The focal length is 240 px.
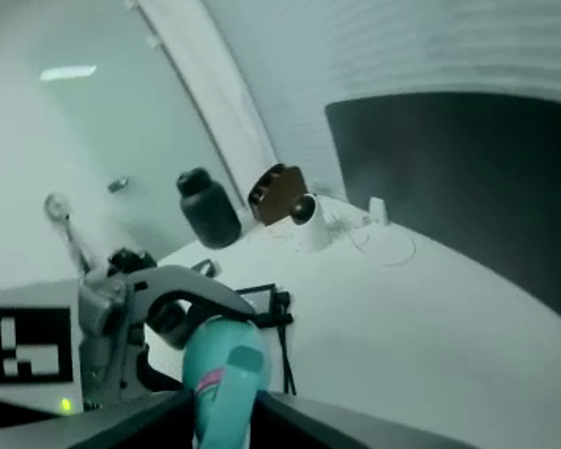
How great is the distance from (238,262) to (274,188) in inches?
8.74

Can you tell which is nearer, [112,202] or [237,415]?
[237,415]

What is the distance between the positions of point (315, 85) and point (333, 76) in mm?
64

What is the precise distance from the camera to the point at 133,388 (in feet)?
0.413

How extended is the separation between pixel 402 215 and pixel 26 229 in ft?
7.679

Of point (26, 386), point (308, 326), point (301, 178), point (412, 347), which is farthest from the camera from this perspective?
point (301, 178)

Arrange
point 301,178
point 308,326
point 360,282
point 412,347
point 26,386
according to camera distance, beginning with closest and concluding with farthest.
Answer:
1. point 26,386
2. point 412,347
3. point 308,326
4. point 360,282
5. point 301,178

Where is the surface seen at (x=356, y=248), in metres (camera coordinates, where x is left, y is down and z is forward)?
(-0.151, 0.043, 0.476)

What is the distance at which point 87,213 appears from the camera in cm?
146.4

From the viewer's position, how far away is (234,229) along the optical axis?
64.4 cm

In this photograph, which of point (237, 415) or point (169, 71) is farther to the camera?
point (169, 71)

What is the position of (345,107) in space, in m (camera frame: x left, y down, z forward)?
(-0.128, -0.221, 0.456)

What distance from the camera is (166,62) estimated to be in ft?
4.534

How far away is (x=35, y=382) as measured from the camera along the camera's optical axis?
0.225 ft

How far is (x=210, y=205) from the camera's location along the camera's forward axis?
0.589m

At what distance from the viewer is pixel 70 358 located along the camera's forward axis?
0.089 meters

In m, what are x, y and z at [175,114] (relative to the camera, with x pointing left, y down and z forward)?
(0.684, -0.800, 1.530)

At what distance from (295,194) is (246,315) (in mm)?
525

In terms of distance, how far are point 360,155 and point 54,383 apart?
557 millimetres

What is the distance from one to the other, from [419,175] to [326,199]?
319 mm

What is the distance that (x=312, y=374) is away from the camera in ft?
0.916

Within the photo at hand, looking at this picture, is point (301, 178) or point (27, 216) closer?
point (301, 178)

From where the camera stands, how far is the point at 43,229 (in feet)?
4.291
